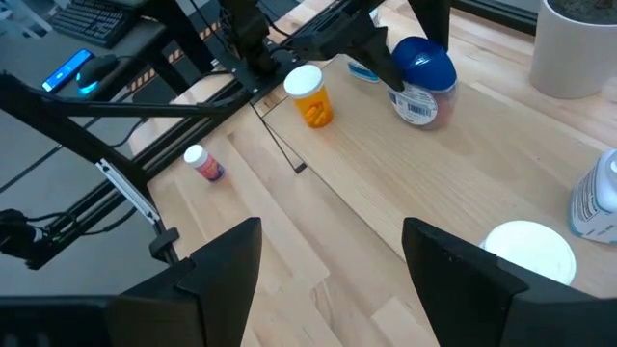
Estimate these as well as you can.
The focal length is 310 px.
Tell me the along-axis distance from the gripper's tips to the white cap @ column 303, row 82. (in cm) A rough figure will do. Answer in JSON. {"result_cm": 27}
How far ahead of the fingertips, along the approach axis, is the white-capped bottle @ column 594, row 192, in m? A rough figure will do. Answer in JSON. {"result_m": 0.11}
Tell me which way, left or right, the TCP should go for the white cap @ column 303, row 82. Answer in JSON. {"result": "left"}
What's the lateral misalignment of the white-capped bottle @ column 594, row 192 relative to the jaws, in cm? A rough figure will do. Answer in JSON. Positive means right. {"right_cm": 19}
